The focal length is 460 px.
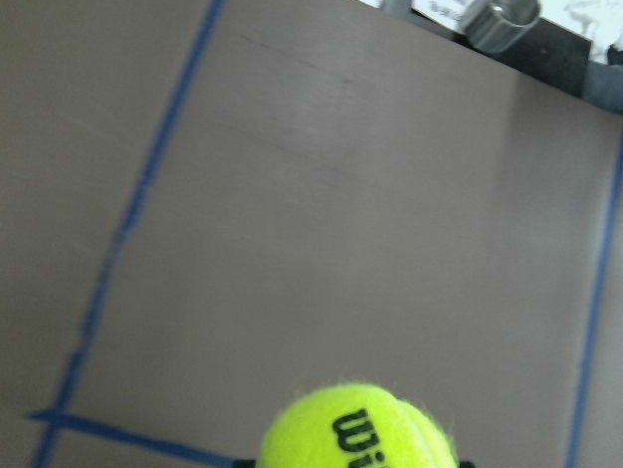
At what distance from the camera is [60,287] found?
1.079 feet

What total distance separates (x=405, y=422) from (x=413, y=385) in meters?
0.246

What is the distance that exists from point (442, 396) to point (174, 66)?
0.343m

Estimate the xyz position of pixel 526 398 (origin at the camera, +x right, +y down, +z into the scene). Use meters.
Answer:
(0.181, 0.138, 0.387)

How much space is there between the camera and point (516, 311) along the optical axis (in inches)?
15.66

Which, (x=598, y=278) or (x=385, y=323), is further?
(x=598, y=278)

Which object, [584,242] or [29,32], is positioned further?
[584,242]

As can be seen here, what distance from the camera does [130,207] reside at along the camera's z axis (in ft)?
1.137

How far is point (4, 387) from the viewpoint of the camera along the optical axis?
0.313 metres

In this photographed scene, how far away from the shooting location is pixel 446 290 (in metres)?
0.388

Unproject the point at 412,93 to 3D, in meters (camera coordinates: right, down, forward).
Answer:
(0.090, -0.125, 0.409)

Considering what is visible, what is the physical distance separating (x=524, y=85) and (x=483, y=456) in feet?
1.092

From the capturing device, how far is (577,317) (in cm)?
40.9

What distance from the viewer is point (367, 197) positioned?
38.6 cm

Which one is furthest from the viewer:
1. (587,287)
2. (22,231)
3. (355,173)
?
(587,287)

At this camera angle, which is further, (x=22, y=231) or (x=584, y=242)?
(x=584, y=242)

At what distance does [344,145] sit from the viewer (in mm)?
388

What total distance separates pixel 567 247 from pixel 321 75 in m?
0.270

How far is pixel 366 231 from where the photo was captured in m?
0.381

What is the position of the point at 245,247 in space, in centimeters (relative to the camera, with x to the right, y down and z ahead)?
(-5.2, 1.0, 35.9)

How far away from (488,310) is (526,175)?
13.0 centimetres

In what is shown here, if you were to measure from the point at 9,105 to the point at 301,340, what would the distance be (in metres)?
0.281

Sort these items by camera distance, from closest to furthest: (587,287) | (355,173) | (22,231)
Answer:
(22,231) < (355,173) < (587,287)
